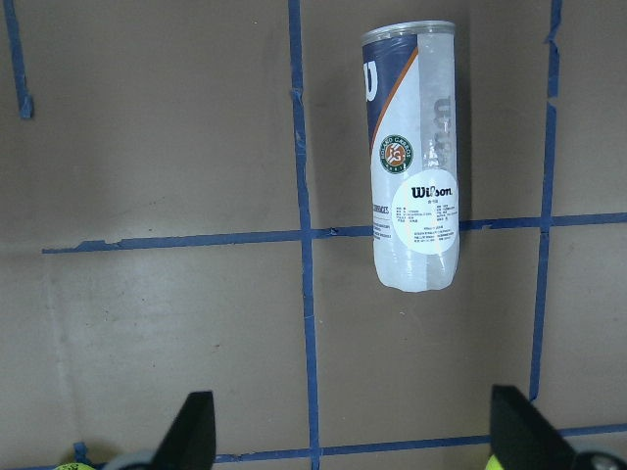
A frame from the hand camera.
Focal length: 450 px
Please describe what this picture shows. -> A clear cylindrical Wilson tennis ball can lies on a flat brownish-grey surface marked with a grid of blue tape, with dark gripper fingers visible at the lower edge.
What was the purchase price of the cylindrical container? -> The photo cannot show that.
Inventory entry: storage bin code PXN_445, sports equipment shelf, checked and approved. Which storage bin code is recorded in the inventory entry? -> The recorded storage bin code is PXN_445.
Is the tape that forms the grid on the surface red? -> No, the tape that forms the grid is blue.
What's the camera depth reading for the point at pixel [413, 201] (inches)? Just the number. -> 14.4
